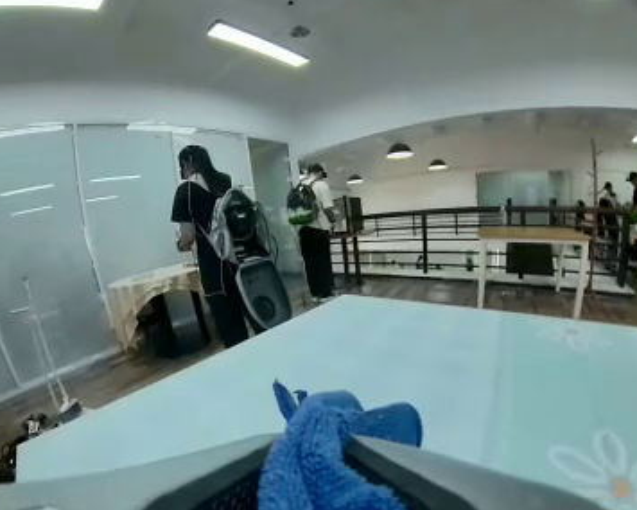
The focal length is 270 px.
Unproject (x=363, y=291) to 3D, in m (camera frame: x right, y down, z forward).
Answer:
(0.582, 0.469, 3.442)

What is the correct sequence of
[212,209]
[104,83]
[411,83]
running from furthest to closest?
[411,83]
[104,83]
[212,209]

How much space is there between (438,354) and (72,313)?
10.190 feet

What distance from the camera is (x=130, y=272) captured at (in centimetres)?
254.1

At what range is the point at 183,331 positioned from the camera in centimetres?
275.1

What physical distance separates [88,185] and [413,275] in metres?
4.071

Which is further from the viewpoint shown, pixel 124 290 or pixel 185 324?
pixel 185 324

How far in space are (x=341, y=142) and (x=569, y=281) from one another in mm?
3653

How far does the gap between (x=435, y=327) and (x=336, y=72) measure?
448.1cm

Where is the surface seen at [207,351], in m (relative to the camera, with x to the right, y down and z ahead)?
(-1.008, 0.841, 2.224)

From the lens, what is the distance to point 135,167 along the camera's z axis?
2602 millimetres

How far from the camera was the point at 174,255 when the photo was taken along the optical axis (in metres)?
2.947

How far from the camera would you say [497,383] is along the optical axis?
314mm

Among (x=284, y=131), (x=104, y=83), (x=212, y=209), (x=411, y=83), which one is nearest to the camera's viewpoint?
(x=212, y=209)

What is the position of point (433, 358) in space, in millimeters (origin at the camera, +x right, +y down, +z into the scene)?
(192, 167, 405)

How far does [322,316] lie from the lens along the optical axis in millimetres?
637

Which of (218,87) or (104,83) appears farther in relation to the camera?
(218,87)

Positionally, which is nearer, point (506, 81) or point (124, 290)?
point (124, 290)

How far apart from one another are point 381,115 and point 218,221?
3181 mm

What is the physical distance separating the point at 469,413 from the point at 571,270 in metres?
3.831

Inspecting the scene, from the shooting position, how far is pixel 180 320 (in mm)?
2790

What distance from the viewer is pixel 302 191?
294.7 centimetres

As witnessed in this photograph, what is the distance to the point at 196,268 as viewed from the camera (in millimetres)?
2071
